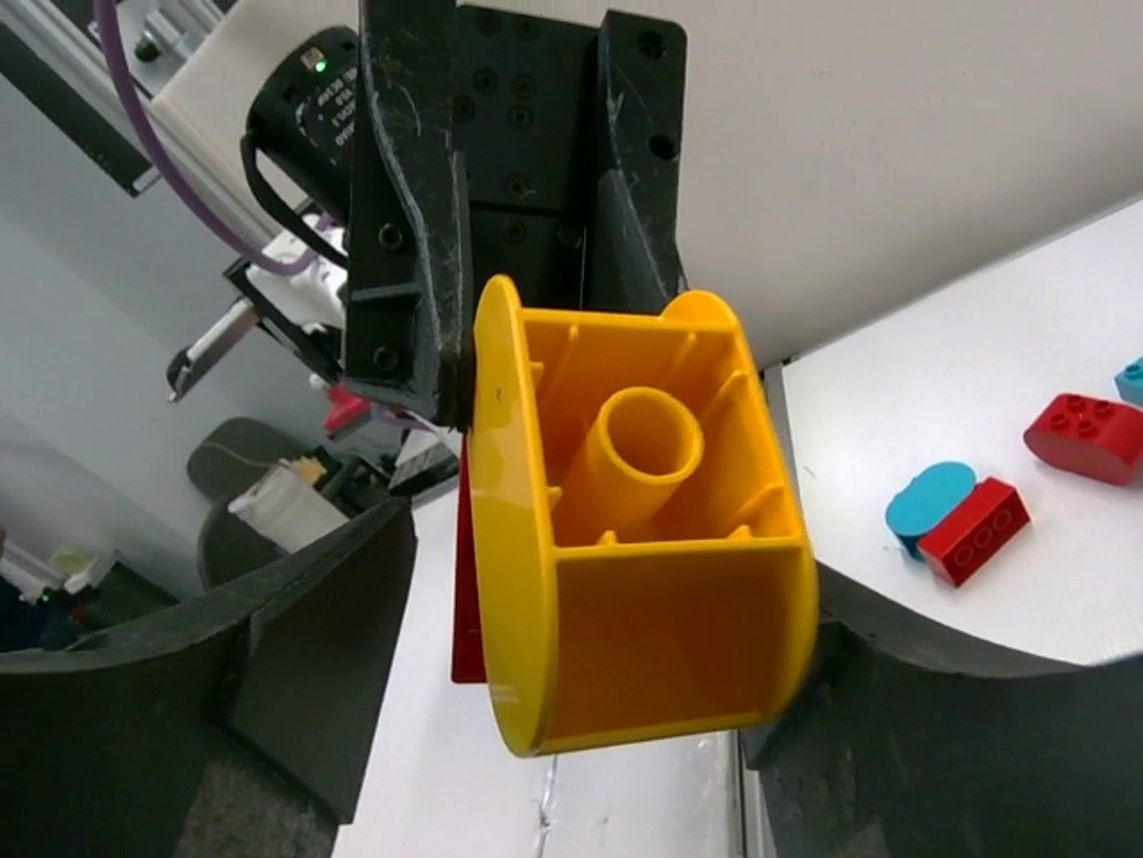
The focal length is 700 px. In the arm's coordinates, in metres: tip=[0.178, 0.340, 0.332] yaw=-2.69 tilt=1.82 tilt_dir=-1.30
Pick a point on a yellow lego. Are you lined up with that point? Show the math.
Yellow lego: at (649, 576)
Where the gripper would land, going straight down: (559, 513)
Gap right in the picture: about 0.035 m
Gap up in the picture: about -0.061 m
Picture right, in the arm's axes = (cos(yaw), sin(yaw)) = (cos(-2.69), sin(-2.69)) = (-0.900, -0.436)
Picture up, in the arm's axes = (-sin(yaw), cos(yaw)) = (0.436, -0.900)
Move = gap right * picture right + gap up * picture up = 0.035 * (-0.900, -0.436) + (-0.061) * (0.436, -0.900) = (-0.058, 0.040) m
New position = tip + move = (0.178, 0.340) + (-0.058, 0.040) = (0.120, 0.380) m
Length of the move = sqrt((-0.058)^2 + 0.040^2) = 0.070 m
Lined up (within 0.02 m)? 0.070 >= 0.02, so no
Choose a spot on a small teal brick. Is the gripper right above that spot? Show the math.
Small teal brick: at (938, 490)
Where the gripper would land, going straight down: (559, 513)
Gap right in the picture: about 0.089 m
Gap up in the picture: about 0.239 m
Picture right, in the arm's axes = (cos(yaw), sin(yaw)) = (cos(-2.69), sin(-2.69)) = (-0.900, -0.436)
Picture up, in the arm's axes = (-sin(yaw), cos(yaw)) = (0.436, -0.900)
Move = gap right * picture right + gap up * picture up = 0.089 * (-0.900, -0.436) + 0.239 * (0.436, -0.900) = (0.024, -0.254) m
New position = tip + move = (0.178, 0.340) + (0.024, -0.254) = (0.202, 0.086) m
Length of the move = sqrt(0.024^2 + (-0.254)^2) = 0.255 m
Lined up (within 0.02 m)? 0.255 >= 0.02, so no
